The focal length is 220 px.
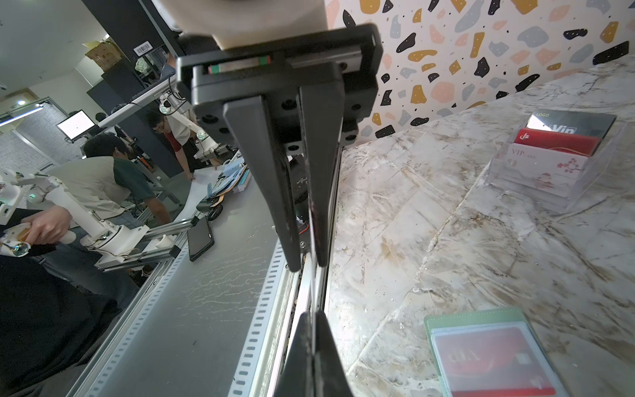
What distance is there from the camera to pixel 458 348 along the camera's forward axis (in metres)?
0.25

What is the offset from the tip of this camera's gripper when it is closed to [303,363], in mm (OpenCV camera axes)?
(-2, -4, -28)

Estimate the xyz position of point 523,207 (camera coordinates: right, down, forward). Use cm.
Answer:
(31.7, 1.7, 33.4)

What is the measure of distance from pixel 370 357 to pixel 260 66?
32.7cm

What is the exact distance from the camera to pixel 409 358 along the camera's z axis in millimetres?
270

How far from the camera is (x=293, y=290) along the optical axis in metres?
0.41

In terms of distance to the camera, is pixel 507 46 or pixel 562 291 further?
pixel 507 46

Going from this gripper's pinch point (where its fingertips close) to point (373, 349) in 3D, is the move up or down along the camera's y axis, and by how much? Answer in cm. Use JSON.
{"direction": "down", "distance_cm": 13.9}

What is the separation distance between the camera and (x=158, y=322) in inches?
19.99

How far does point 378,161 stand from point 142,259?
2.573ft

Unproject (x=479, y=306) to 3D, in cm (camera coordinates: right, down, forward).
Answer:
(20.7, 12.8, 27.6)

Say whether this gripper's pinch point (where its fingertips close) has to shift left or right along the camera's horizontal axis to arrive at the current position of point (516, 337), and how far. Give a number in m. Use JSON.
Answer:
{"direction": "right", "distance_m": 0.216}

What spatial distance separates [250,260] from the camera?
516 mm

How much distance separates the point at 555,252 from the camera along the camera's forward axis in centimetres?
27.8

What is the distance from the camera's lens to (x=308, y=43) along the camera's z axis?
105 millimetres

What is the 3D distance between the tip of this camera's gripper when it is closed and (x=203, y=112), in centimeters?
10.1

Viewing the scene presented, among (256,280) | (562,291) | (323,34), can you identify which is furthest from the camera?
(256,280)

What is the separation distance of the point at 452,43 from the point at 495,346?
1.964 feet

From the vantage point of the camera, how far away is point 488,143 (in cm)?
44.9

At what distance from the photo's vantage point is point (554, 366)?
218 millimetres

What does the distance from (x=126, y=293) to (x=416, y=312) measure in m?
1.04

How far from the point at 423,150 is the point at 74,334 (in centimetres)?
105.8

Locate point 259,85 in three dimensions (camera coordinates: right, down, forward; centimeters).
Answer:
(-2.4, -4.6, 10.0)

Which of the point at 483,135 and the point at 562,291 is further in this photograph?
the point at 483,135

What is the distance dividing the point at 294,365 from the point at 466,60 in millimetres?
721

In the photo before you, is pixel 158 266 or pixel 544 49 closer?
pixel 544 49

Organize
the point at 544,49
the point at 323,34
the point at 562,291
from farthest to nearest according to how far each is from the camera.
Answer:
the point at 544,49
the point at 562,291
the point at 323,34
